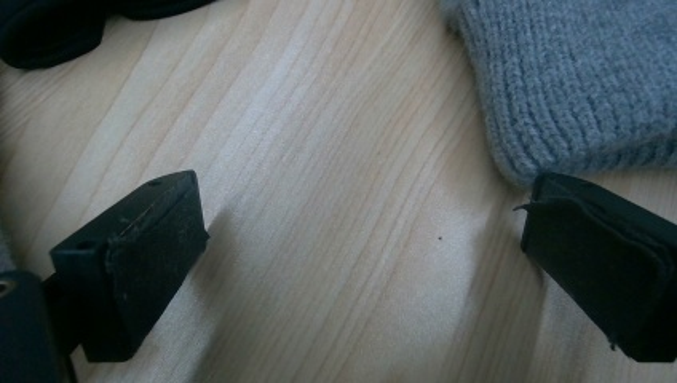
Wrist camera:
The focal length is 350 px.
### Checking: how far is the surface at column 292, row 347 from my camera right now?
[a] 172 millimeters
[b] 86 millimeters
b

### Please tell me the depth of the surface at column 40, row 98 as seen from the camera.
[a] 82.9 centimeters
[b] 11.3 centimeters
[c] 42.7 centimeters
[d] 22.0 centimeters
b

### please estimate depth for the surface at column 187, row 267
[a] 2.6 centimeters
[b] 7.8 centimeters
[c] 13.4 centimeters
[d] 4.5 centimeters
b

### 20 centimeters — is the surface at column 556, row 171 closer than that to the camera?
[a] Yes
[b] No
a

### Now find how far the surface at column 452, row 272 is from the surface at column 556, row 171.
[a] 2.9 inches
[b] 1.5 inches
b

